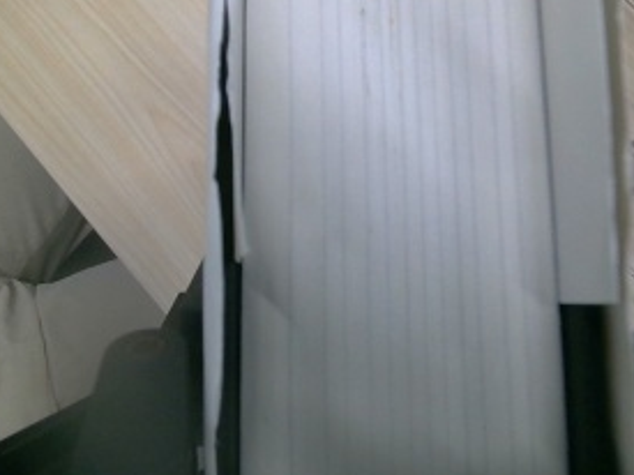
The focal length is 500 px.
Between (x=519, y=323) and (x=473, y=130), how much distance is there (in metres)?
0.026

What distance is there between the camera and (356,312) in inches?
2.59

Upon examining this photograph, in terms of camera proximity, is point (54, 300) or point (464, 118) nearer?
point (464, 118)

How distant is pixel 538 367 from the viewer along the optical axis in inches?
2.56

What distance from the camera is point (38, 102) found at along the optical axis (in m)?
0.298

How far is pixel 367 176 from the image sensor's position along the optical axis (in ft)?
0.218

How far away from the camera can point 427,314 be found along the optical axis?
0.215 ft

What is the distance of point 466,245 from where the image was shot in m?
0.066

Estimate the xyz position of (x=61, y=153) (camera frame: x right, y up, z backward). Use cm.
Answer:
(-15.3, 5.0, -29.6)

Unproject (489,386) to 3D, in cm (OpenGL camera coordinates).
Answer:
(2.2, -1.9, -6.5)

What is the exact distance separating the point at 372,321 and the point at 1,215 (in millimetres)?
423

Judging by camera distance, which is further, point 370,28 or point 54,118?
point 54,118

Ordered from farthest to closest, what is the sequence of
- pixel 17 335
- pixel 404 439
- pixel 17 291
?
pixel 17 291 → pixel 17 335 → pixel 404 439

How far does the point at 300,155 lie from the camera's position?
6.7 centimetres

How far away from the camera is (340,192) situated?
0.066 m

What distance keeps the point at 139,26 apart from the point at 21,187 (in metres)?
0.193

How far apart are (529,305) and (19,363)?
1.299ft

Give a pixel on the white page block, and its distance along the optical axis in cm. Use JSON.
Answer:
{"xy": [399, 222], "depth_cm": 6.6}
